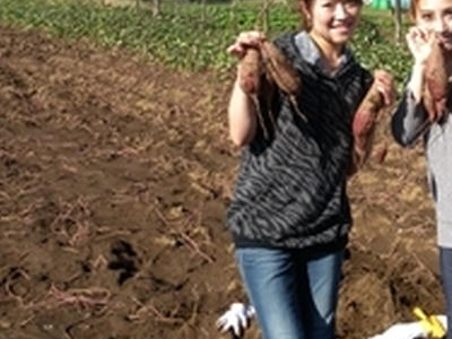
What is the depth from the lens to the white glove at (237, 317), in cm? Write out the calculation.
Edge pixels: (241, 302), (225, 332)
Actual size across the line of sight ≈ 15.7 cm
Apparent size = √((241 - 225)² + (332 - 302)²) = 34 px
Focal length ≈ 910 px
Distance from the camera = focal length × actual size / apparent size = 910 × 15.7 / 34 = 420.2 cm
